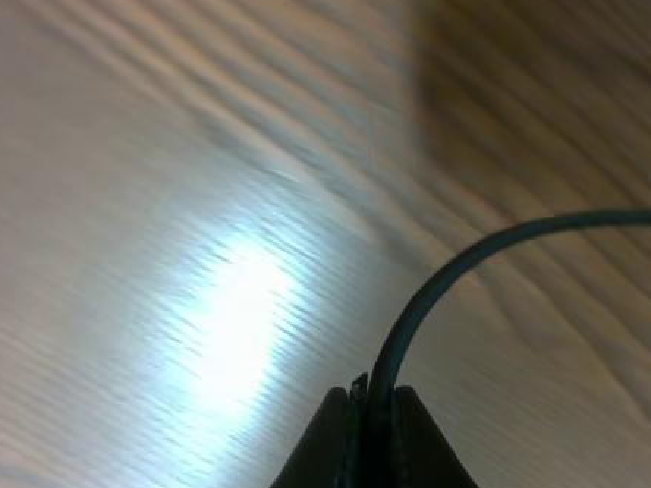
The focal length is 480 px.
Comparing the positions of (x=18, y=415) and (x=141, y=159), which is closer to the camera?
(x=141, y=159)

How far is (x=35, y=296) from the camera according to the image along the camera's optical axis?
0.649 ft

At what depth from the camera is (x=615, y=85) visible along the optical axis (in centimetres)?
14.5

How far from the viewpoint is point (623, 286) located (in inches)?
6.51

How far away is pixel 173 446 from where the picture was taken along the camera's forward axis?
0.706ft

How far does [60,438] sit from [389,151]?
0.632ft

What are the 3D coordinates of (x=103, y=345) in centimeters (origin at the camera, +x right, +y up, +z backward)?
(-8.9, -4.1, -20.2)

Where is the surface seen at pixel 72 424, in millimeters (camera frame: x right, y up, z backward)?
(-110, -79, -218)

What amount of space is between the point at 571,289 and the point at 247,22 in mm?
146

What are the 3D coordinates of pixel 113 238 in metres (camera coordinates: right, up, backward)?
(-0.078, 0.002, -0.185)

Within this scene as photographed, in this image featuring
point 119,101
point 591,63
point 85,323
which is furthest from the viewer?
point 85,323

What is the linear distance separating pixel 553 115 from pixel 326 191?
80mm

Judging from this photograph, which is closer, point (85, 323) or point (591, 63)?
point (591, 63)

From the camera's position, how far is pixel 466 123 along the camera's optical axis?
15.4cm

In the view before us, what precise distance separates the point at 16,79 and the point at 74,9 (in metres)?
0.032

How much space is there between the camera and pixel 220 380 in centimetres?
20.0

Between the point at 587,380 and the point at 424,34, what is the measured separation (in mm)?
144

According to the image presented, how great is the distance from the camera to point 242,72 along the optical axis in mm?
159

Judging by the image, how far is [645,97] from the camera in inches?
5.68

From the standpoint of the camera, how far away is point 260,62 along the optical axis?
157 millimetres

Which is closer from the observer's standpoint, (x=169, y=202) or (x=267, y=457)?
(x=169, y=202)

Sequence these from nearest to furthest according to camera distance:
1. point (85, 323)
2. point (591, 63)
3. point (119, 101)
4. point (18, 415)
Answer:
point (591, 63) → point (119, 101) → point (85, 323) → point (18, 415)

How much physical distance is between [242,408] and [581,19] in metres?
0.190
